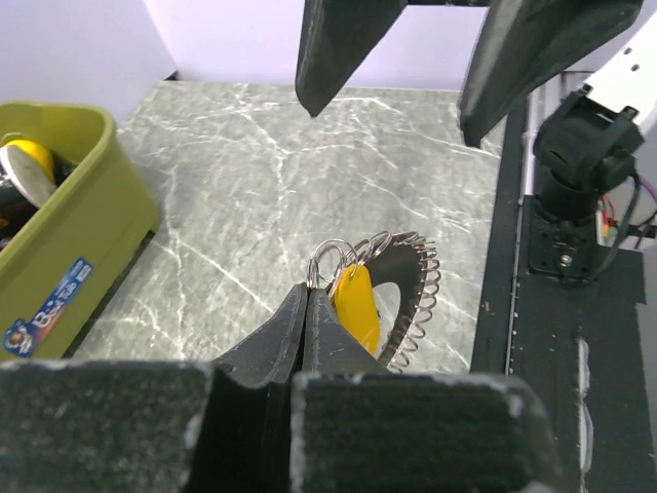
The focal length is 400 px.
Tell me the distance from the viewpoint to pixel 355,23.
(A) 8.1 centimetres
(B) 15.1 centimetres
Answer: B
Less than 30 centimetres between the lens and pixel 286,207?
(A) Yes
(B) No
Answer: B
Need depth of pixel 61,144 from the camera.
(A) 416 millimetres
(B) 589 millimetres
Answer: B
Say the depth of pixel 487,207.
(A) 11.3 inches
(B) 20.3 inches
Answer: B
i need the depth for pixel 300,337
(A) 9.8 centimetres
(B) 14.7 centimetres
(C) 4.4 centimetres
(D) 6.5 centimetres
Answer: A
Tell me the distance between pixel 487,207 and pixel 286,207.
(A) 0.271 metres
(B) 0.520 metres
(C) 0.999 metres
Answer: A
